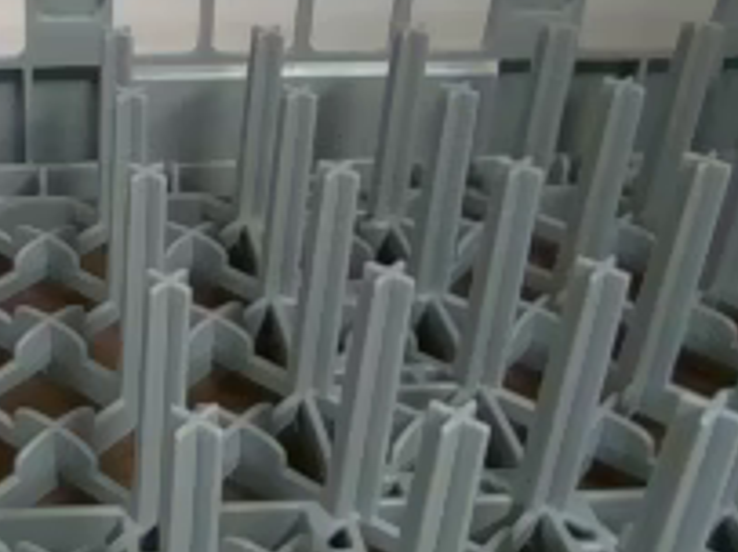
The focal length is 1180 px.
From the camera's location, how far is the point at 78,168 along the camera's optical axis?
47.6 centimetres

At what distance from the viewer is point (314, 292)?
35.8 cm

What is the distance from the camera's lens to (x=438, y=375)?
400 millimetres

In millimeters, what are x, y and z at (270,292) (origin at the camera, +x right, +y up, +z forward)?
(-35, -6, 415)

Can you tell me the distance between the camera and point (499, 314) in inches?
15.06

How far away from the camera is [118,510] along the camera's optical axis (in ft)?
1.04

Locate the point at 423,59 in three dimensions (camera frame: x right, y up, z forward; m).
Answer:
(0.019, 0.085, 0.480)

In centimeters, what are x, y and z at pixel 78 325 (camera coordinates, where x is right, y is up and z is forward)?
(-10.0, -1.7, 40.0)

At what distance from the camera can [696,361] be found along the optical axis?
442 mm

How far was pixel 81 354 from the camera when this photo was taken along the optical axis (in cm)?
38.2

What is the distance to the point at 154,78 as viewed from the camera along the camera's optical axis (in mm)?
469

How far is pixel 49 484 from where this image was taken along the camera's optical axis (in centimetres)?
33.4

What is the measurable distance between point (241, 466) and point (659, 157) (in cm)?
24.5
